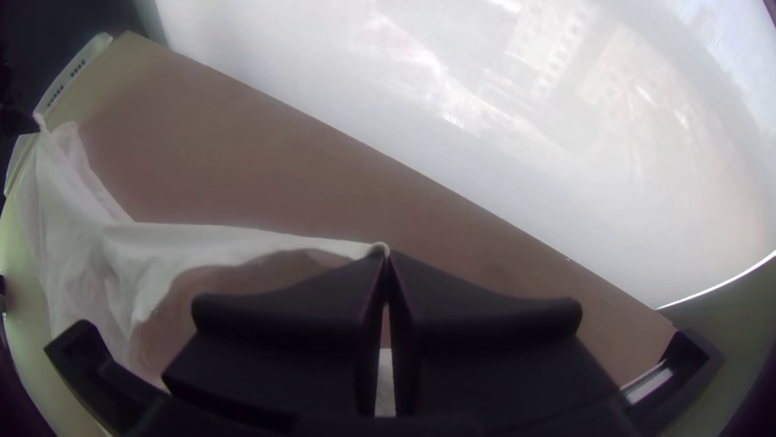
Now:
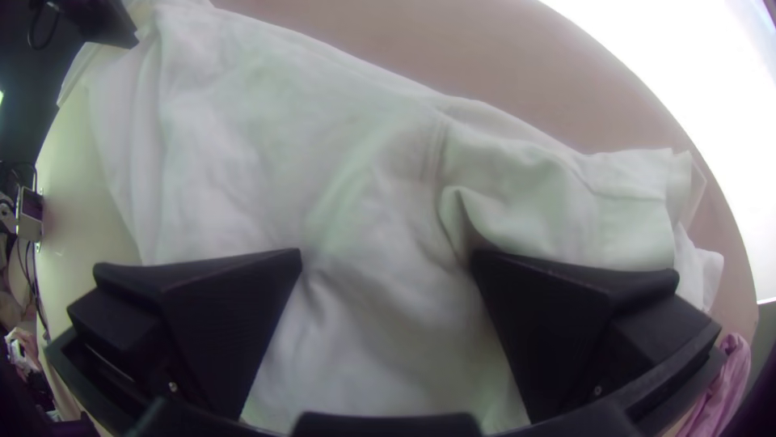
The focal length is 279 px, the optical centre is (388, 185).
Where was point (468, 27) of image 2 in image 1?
[187, 158]
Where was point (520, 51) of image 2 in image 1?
[214, 171]
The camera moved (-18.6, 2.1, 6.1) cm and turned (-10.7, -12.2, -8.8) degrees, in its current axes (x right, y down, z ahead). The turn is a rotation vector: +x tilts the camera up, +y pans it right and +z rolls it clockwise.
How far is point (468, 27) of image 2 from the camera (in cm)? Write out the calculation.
Match in image 1: (187, 158)
Lens distortion: too large to triangulate
Estimated depth ~ 16.8 cm
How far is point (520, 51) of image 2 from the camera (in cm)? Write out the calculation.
Match in image 1: (214, 171)
Lens distortion: too large to triangulate
Estimated depth ~ 16.0 cm
